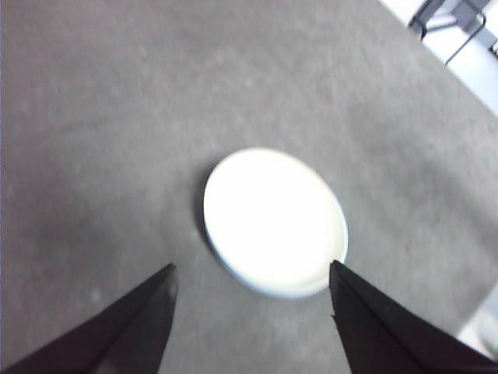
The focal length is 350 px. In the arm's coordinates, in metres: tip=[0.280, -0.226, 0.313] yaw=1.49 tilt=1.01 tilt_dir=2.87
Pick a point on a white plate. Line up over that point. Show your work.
White plate: pixel (274, 221)
Going straight down, the gripper lands: below the picture
Offset right in the picture ≈ 0.110 m
Offset up in the picture ≈ 0.197 m
Picture right, in the arm's axes = (cos(yaw), sin(yaw)) = (cos(1.49), sin(1.49)) = (0.081, 0.997)
Picture up, in the arm's axes = (-sin(yaw), cos(yaw)) = (-0.997, 0.081)
Move = offset right × picture right + offset up × picture up = 0.110 × (0.081, 0.997) + 0.197 × (-0.997, 0.081) = (-0.187, 0.126) m
Goal = tip + move = (0.280, -0.226) + (-0.187, 0.126) = (0.093, -0.100) m
Length of the move = √((-0.187)² + 0.126²) = 0.225 m
Lined up before moving (within 0.02 m)? 0.225 ≥ 0.02, so no
